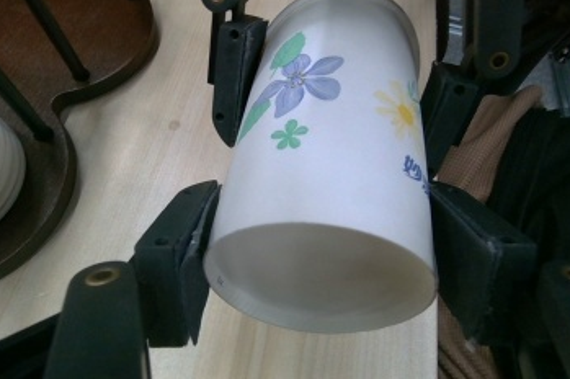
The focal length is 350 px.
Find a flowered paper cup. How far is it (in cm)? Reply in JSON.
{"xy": [319, 260], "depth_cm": 6.6}
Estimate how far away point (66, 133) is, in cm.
17.2
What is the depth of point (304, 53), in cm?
8.6
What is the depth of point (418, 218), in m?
0.073
